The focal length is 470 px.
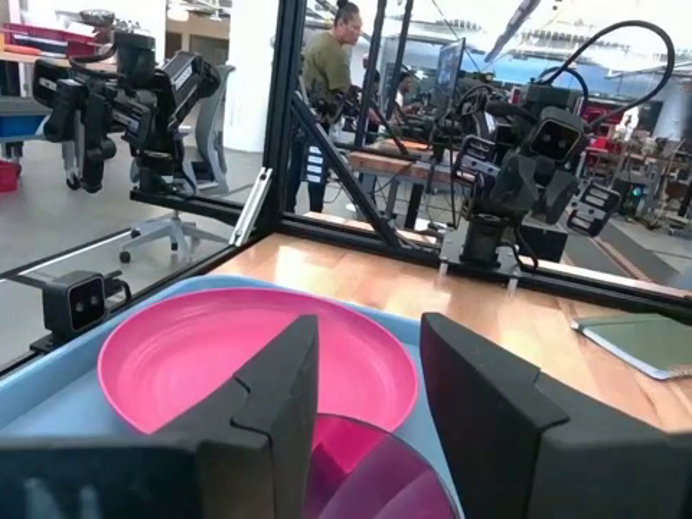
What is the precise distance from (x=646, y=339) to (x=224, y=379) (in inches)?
21.24

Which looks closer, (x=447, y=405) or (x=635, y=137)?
(x=447, y=405)

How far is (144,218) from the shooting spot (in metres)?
3.58

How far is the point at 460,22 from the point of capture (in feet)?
13.63

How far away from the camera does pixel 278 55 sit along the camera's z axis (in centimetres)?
78.8

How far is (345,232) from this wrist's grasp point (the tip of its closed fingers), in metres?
0.75

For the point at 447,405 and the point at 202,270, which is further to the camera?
the point at 202,270

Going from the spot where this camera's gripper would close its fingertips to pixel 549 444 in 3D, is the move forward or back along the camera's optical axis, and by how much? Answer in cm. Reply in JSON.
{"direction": "back", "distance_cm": 5.0}

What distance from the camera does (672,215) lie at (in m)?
4.92

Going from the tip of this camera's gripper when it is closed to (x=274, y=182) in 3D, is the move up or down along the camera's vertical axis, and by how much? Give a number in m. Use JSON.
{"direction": "up", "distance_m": 0.160}

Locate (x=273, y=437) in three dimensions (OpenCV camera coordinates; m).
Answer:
(-0.009, 0.022, 0.057)

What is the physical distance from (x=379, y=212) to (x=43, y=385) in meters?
0.59

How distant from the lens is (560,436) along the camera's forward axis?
0.193 ft

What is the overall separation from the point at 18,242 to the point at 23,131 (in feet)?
3.75

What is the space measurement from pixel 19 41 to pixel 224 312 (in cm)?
428.0

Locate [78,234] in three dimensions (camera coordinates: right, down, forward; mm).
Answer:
(-1786, -169, 3051)

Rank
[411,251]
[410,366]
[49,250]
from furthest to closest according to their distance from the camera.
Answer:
[49,250] > [411,251] > [410,366]

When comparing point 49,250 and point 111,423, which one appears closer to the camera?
point 111,423

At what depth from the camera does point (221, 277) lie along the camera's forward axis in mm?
567

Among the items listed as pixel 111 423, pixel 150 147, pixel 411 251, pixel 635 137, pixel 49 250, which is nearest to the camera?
pixel 111 423

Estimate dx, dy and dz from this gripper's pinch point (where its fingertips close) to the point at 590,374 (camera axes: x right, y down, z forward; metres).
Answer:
(0.262, 0.108, 0.409)

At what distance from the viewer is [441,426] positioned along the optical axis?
9.6cm

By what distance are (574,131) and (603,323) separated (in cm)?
27.1

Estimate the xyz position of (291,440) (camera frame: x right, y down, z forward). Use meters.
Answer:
(-0.008, 0.028, 0.071)

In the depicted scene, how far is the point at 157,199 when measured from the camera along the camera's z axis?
3.074 feet

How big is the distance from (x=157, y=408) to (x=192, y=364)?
0.06 metres

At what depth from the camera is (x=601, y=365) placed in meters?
0.54
